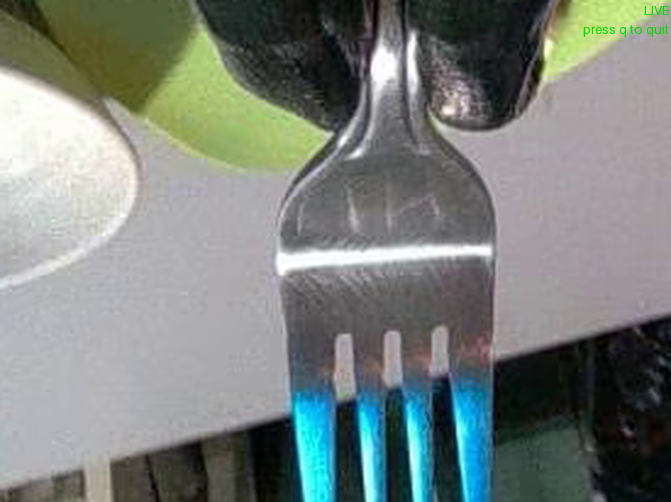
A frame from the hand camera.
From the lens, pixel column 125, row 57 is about 326 mm away.
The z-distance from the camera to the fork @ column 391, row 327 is 127 mm.
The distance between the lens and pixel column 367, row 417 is 137 mm.
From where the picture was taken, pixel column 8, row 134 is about 337 mm away.
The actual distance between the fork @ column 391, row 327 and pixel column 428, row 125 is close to 31 mm.
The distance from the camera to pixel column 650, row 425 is 1176 mm.
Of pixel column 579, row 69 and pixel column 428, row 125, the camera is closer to pixel column 428, row 125.
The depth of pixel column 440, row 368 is 155 mm.
